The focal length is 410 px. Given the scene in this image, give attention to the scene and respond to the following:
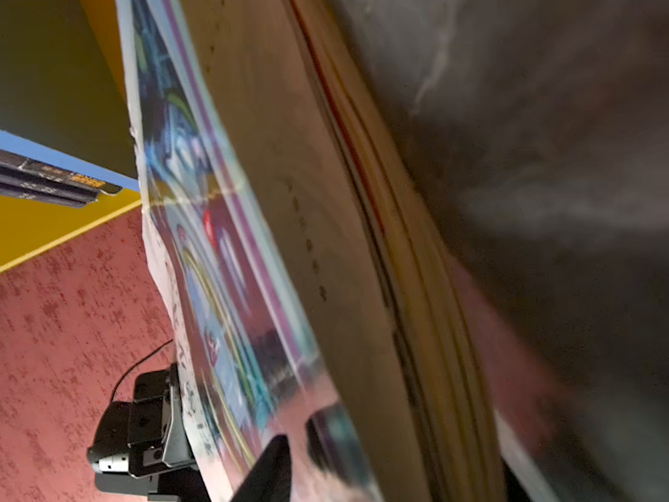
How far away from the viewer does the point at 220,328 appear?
13.5 cm

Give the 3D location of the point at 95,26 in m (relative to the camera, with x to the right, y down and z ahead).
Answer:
(-0.208, -0.185, 0.371)

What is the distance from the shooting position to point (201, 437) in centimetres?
22.0

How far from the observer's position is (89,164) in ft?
0.874

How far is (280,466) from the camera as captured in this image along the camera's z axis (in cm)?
8.8

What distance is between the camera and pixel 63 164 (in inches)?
9.95

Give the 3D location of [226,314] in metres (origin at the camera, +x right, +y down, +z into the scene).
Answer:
(-0.030, 0.017, 0.122)

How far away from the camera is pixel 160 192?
14.0cm

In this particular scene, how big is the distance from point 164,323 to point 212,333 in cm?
63.5

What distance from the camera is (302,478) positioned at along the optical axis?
110 mm

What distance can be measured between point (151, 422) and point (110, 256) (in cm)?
45.0

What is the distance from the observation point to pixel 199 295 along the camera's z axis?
146 millimetres

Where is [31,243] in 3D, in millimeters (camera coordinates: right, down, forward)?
(-254, -7, 374)

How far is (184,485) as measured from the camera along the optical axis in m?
0.410

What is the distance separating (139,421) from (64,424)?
508mm

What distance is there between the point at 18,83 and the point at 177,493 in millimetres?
343

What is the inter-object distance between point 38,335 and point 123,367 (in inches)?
5.48
